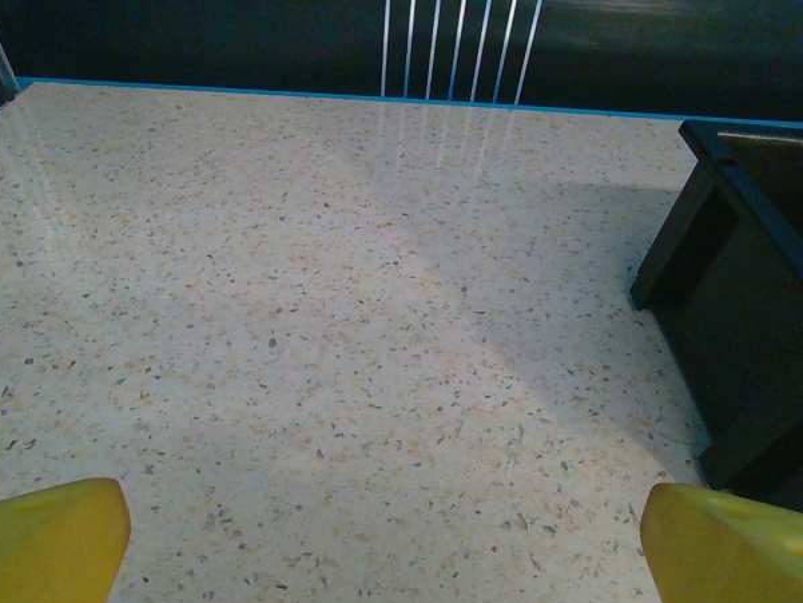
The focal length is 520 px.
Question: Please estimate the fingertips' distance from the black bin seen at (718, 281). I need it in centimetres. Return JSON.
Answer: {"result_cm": 17.4}

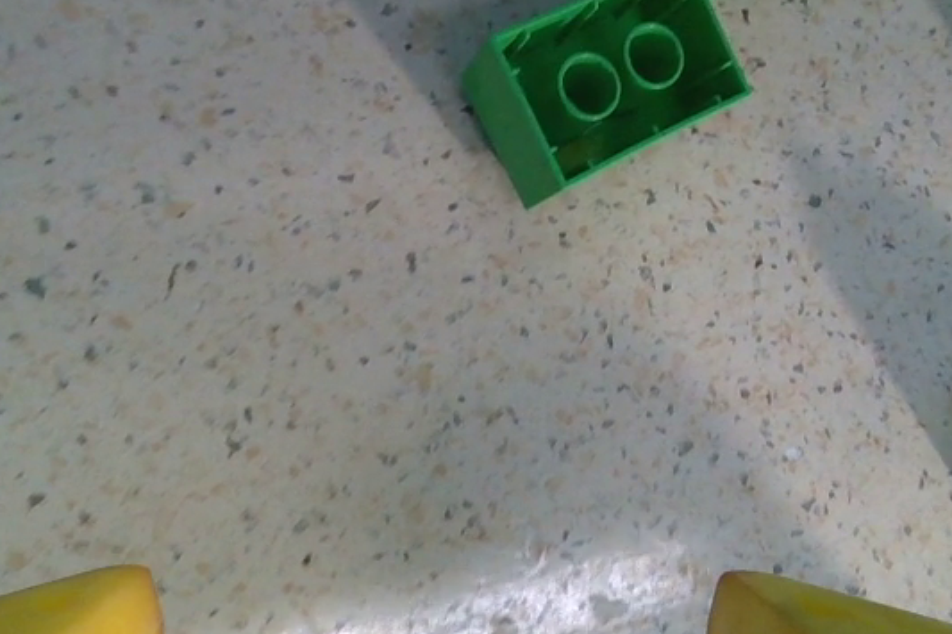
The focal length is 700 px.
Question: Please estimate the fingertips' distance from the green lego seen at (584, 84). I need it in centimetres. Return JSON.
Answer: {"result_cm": 10.4}

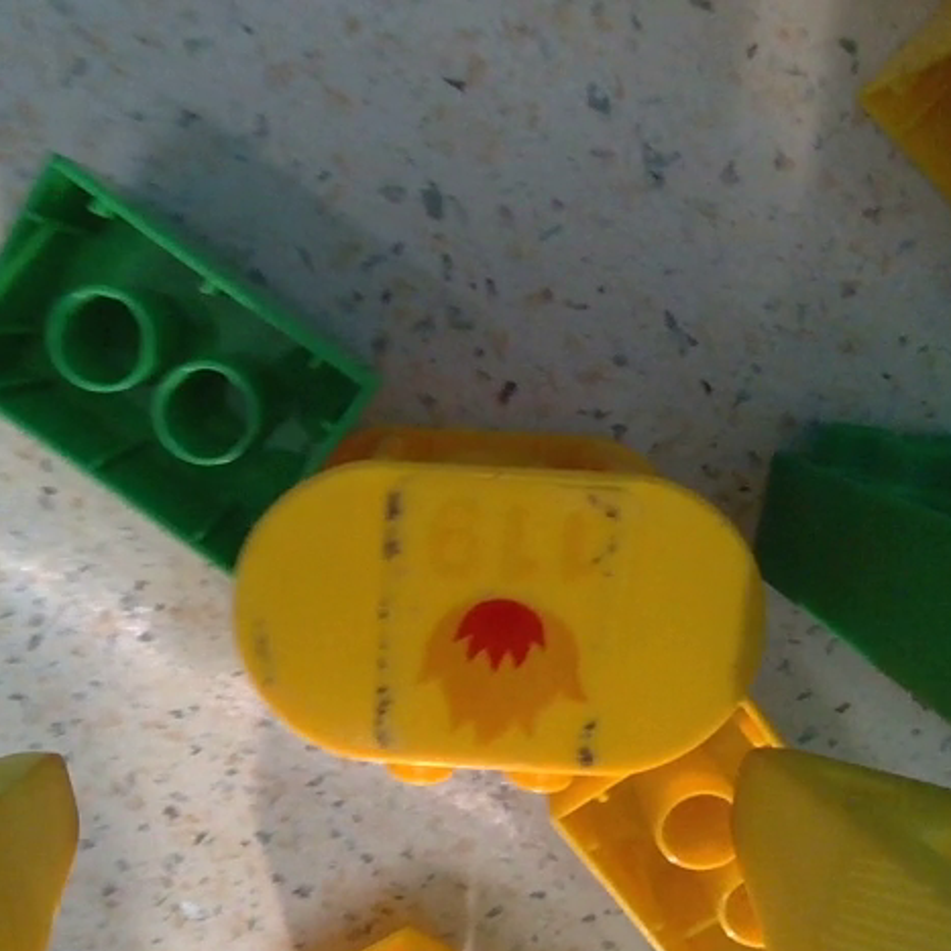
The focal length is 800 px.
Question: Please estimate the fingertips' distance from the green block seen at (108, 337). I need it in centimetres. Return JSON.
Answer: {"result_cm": 7.0}

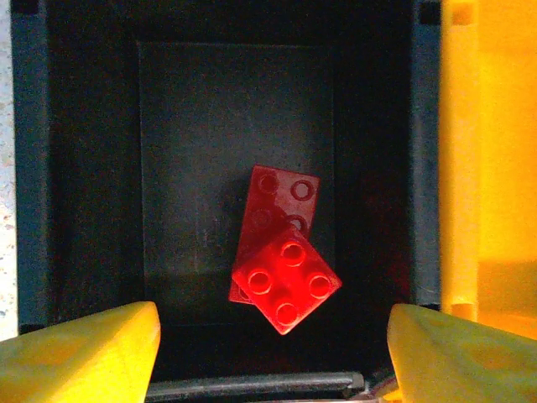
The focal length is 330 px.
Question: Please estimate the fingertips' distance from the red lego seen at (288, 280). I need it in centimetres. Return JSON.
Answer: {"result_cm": 3.2}

